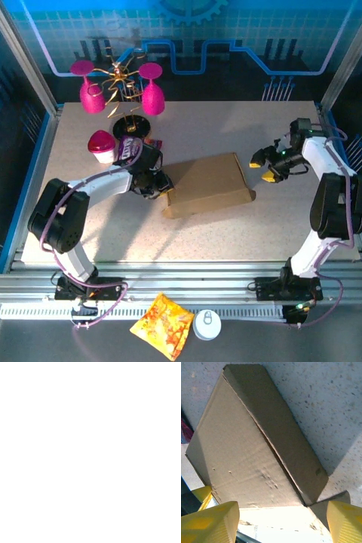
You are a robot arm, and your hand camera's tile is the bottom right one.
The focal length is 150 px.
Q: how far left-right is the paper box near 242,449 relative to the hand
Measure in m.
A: 0.046 to the left
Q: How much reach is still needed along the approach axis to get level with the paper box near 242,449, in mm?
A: 89
